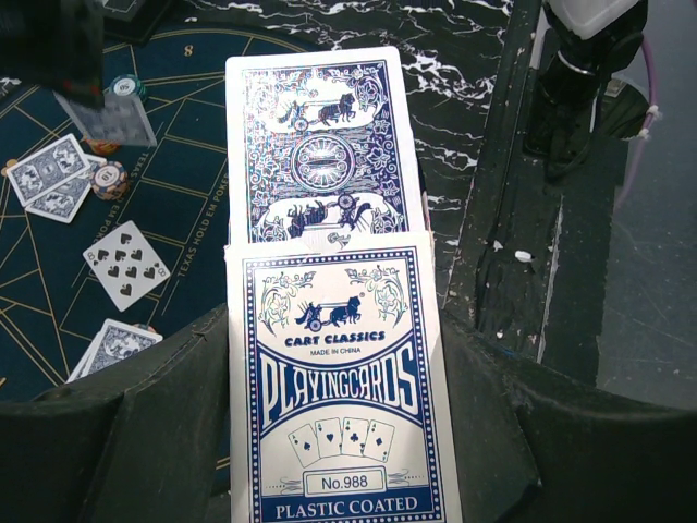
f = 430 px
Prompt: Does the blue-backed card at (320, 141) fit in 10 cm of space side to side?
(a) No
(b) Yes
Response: (b)

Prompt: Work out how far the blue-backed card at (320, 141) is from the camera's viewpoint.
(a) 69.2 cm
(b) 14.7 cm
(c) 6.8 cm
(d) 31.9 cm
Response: (b)

